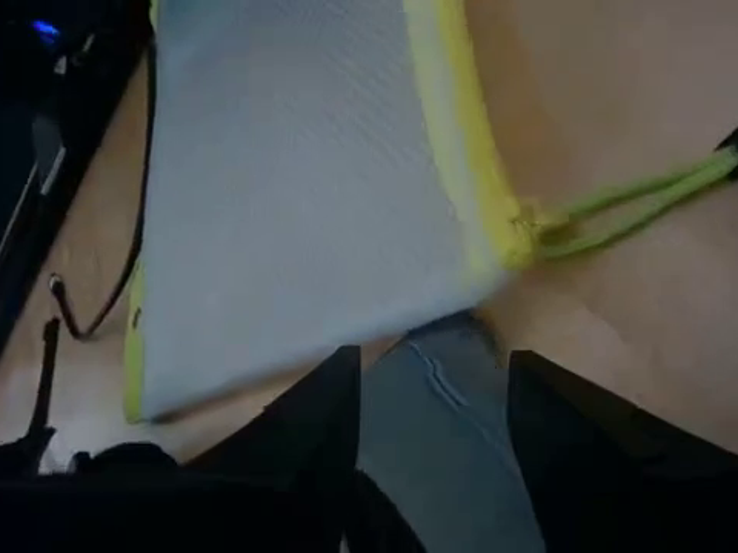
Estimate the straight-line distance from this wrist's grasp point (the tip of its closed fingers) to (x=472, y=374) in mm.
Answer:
43

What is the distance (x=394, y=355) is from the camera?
0.537 ft

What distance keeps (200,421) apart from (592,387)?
0.21 metres

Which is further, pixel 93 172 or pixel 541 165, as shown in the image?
pixel 93 172

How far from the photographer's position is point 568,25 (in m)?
0.15

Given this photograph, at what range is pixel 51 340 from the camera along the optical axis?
0.41 meters

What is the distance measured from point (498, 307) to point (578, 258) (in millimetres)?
27

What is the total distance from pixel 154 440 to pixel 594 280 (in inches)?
9.60

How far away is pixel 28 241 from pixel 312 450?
526 mm

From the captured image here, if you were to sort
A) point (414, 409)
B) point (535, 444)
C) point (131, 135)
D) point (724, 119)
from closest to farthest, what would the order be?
point (535, 444), point (724, 119), point (414, 409), point (131, 135)

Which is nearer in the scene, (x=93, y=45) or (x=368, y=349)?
(x=368, y=349)

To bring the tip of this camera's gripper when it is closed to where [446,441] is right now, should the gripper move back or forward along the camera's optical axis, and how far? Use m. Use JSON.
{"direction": "forward", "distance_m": 0.036}

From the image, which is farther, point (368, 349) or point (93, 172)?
point (93, 172)

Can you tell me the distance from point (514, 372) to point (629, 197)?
0.07m

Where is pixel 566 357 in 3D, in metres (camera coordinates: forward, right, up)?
(0.130, 0.052, -0.021)

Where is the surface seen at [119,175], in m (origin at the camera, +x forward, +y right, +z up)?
(0.387, -0.193, 0.078)

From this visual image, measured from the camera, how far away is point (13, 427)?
1.456ft

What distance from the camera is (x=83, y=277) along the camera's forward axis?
39.5 centimetres

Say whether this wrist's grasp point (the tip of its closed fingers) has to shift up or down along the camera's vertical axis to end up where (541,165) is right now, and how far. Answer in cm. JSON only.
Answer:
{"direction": "up", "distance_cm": 5.3}

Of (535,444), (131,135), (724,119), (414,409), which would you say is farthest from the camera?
(131,135)

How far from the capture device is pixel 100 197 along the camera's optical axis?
16.01 inches

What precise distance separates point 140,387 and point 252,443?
244 millimetres

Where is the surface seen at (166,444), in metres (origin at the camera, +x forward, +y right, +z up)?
(0.262, -0.107, -0.089)

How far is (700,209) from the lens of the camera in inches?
4.55

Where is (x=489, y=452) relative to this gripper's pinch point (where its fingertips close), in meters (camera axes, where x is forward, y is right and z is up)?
(0.028, 0.022, -0.029)

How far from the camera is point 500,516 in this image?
0.13 meters

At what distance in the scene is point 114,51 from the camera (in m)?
0.42
